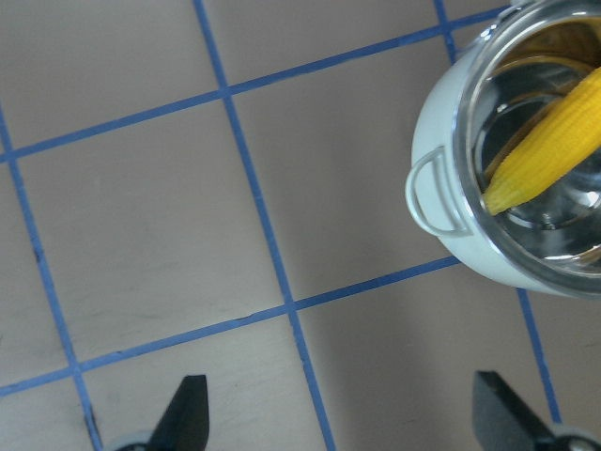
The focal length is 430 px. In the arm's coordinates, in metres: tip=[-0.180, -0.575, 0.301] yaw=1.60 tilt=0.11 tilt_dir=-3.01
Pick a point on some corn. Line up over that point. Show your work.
Corn: at (566, 136)
Spot straight below the gripper: (318, 283)
Gap right in the image: about 0.211 m
Gap up in the image: about 0.133 m
Image right, in the arm's axes = (cos(yaw), sin(yaw)) = (cos(1.60), sin(1.60)) = (-0.029, 1.000)
Image up, in the arm's axes = (-sin(yaw), cos(yaw)) = (-1.000, -0.029)
Move = gap right * image right + gap up * image up = 0.211 * (-0.029, 1.000) + 0.133 * (-1.000, -0.029) = (-0.139, 0.207) m
Target = tip + move = (-0.180, -0.575) + (-0.139, 0.207) = (-0.319, -0.368) m
Distance to move = sqrt((-0.139)^2 + 0.207^2) = 0.249 m
Lined up before the move (within 0.02 m)? 0.249 >= 0.02, so no
